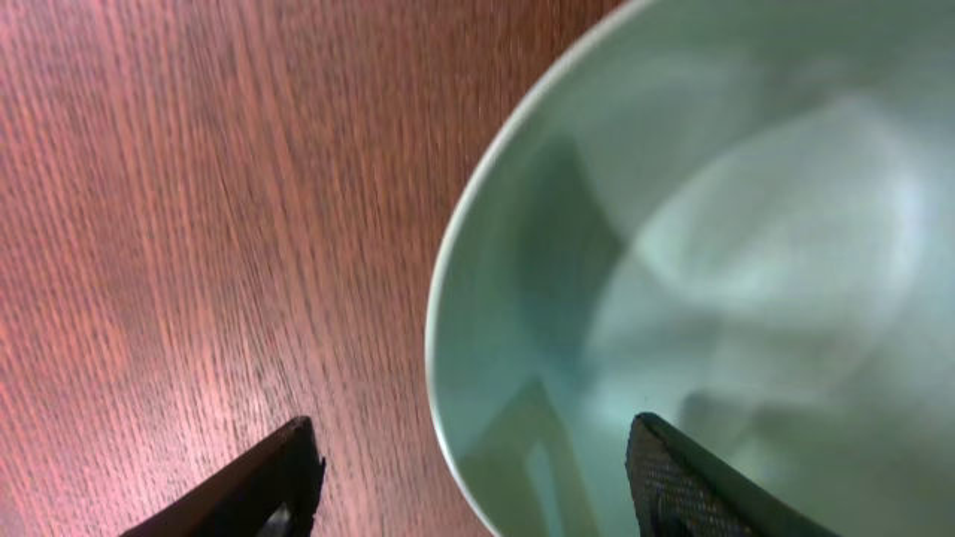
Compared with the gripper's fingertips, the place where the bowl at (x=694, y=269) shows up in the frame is higher.
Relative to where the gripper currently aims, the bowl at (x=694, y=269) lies 2.1 inches to the right and 0.8 inches up.
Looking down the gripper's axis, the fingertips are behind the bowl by 1.4 inches.
